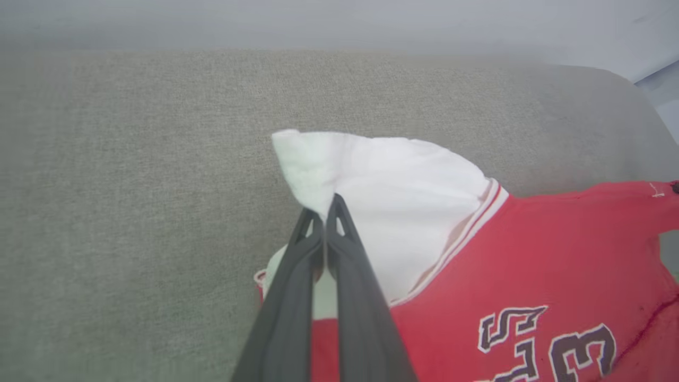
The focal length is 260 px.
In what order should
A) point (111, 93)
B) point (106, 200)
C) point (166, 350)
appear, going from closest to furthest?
point (166, 350)
point (106, 200)
point (111, 93)

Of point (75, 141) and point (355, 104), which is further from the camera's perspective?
point (355, 104)

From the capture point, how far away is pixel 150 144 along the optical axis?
0.609 ft

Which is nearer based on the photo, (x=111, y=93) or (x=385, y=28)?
(x=111, y=93)

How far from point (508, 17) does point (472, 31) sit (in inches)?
2.39

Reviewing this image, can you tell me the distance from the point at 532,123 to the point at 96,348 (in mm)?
434

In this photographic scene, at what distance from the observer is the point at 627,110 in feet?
1.323

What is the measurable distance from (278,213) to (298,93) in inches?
4.55

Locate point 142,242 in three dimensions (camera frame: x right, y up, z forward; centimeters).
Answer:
(-12.1, -3.8, 16.0)

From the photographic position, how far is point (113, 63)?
0.209 metres

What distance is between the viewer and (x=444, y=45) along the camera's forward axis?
469 millimetres

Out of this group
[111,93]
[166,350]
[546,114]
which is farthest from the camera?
[546,114]

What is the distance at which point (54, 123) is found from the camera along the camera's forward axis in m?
0.175

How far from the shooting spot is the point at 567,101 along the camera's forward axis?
35.2cm

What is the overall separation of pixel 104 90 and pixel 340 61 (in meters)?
0.207

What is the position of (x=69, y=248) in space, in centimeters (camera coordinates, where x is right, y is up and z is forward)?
(-16.0, -4.0, 14.8)

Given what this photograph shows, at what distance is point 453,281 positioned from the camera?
0.179m

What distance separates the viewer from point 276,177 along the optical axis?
0.647 ft

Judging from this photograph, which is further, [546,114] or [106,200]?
[546,114]

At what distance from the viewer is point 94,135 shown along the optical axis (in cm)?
17.9

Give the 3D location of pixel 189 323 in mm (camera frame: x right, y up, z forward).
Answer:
(-87, -84, 150)

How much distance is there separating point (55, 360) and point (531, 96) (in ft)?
1.629

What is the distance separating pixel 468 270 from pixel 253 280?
0.489 ft
